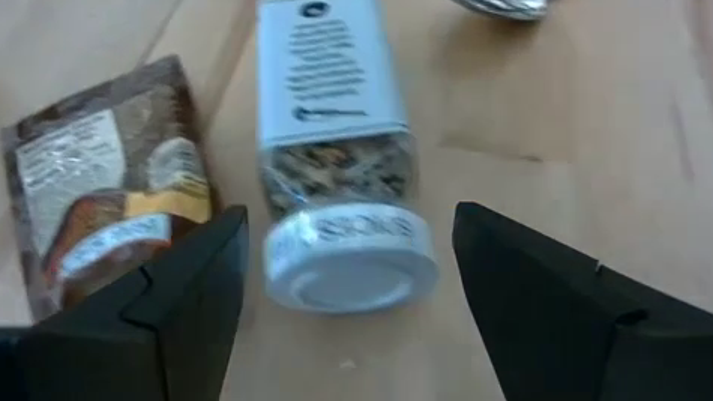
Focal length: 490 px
remaining end effector advance to the brown snack packet in inches?
About 1.3 in.
Which way is the brown snack packet from the fingertips, left or right, and how far in inches?
Left 2.7 in.
How far left or right, up or down, and forward or back must the fingertips move to reach the spice jar at <348, 247> in inches?
Left 0.0 in, down 0.2 in and back 0.1 in.
